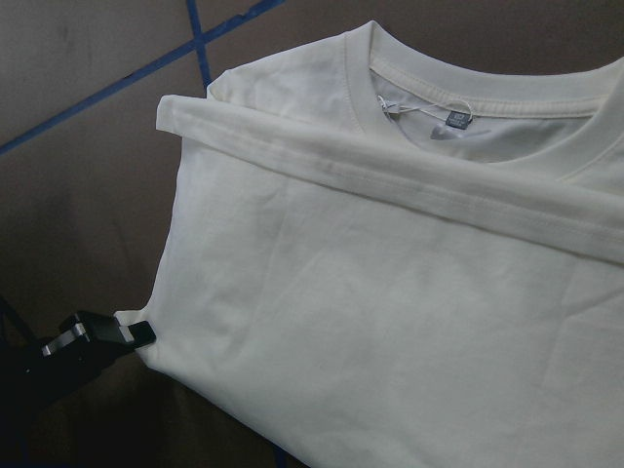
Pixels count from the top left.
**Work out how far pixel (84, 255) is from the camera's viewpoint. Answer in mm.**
489 mm

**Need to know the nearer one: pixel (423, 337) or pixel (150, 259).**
Pixel (423, 337)

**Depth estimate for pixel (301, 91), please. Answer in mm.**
348 mm

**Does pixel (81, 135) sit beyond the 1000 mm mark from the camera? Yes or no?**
No

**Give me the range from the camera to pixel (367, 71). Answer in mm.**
327 mm

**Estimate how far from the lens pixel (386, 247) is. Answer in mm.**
324 mm

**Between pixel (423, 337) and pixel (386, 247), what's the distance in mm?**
67 mm

